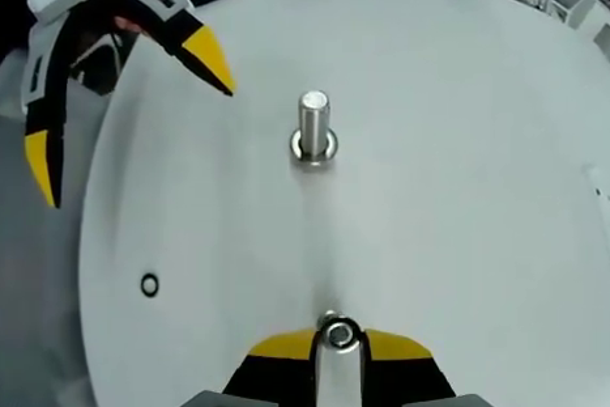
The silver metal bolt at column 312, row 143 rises 67 mm from the table.
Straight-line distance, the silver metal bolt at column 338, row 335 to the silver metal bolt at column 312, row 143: 122 mm.
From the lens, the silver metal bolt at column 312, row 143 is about 184 mm away.
